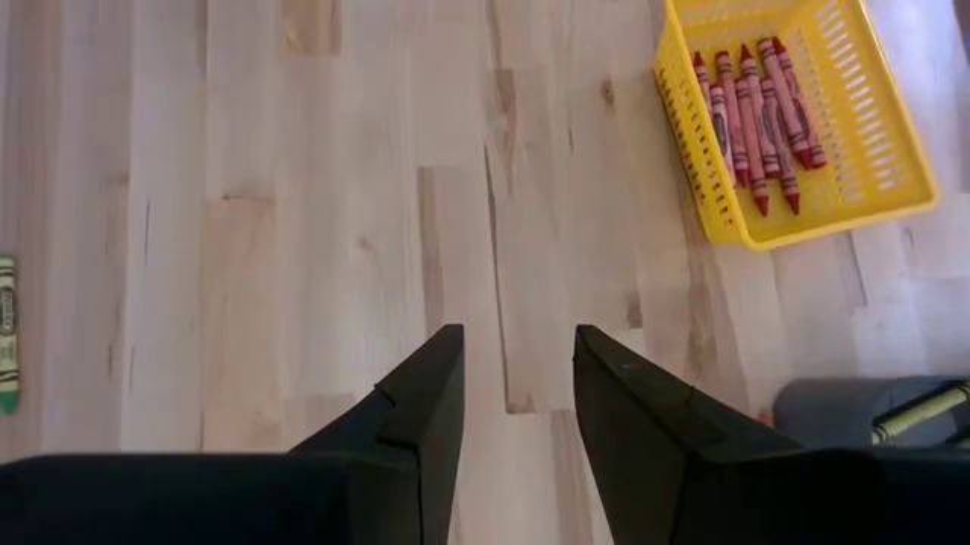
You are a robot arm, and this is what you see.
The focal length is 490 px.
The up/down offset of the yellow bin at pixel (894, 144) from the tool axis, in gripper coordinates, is 26 mm up.
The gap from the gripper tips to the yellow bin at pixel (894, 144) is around 287 mm.
